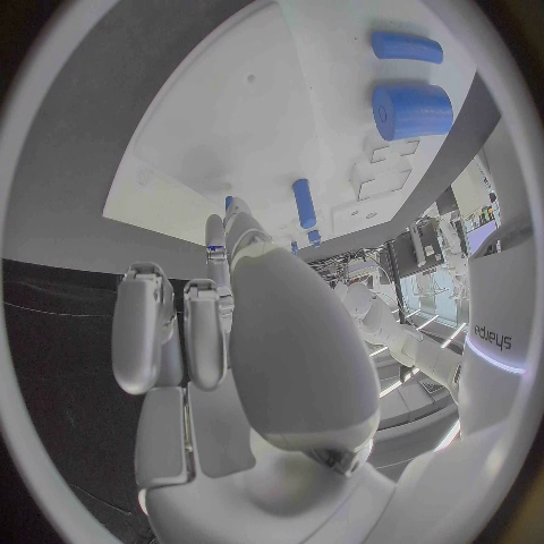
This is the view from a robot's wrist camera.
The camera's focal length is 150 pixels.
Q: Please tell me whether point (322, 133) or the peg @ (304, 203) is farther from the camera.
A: the peg @ (304, 203)
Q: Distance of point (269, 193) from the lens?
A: about 0.167 meters
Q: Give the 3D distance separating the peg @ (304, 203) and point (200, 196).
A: about 0.111 meters
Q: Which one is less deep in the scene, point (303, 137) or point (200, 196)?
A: point (303, 137)
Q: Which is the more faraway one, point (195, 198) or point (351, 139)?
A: point (195, 198)
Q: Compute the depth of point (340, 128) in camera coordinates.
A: about 0.096 meters
